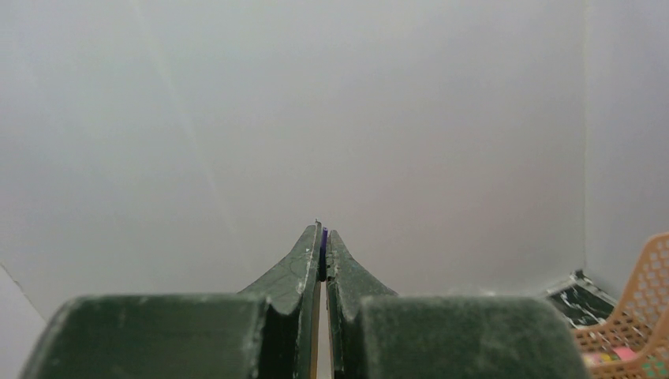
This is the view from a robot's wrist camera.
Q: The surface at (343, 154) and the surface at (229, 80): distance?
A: 25.3 cm
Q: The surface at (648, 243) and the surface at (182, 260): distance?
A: 85.8 cm
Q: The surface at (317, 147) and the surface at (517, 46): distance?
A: 46.3 cm
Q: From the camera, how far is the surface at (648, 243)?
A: 59.4 cm
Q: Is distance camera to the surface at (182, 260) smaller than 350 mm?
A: no
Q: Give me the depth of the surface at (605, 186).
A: 77.5 cm
